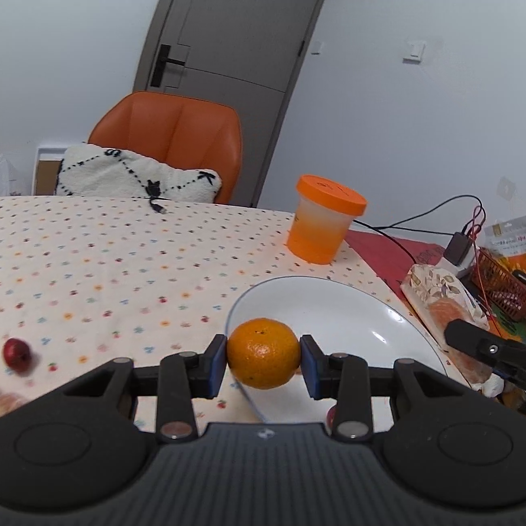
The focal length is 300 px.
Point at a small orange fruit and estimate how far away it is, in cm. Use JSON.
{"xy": [264, 355], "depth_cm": 13.0}
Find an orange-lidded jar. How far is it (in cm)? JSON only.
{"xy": [327, 208], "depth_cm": 37.7}
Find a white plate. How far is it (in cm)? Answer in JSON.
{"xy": [347, 320], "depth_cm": 29.9}
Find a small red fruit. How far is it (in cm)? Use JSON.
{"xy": [17, 355], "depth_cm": 14.8}
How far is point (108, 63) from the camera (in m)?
1.078
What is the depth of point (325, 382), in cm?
10.1
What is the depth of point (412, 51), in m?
0.803
